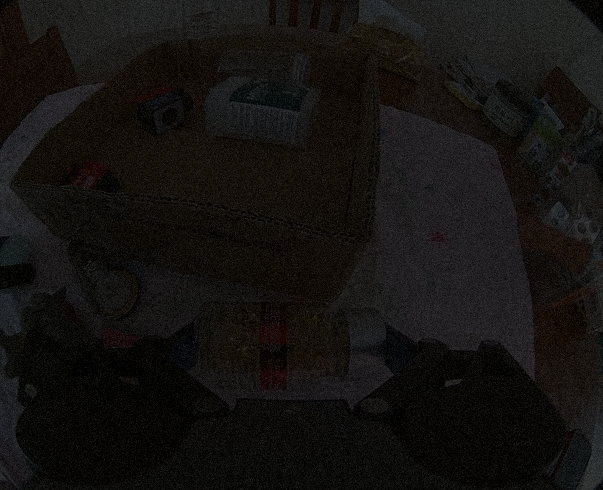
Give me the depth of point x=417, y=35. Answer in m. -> 0.270
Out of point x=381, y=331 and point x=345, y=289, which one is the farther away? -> point x=345, y=289
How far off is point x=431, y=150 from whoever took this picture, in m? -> 0.260
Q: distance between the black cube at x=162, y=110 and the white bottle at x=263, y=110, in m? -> 0.096
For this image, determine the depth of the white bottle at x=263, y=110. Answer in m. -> 0.182
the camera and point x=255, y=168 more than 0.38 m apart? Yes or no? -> No
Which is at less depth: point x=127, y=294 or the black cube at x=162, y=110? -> point x=127, y=294
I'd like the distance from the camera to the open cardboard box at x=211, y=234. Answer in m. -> 0.123
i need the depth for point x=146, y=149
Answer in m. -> 0.211
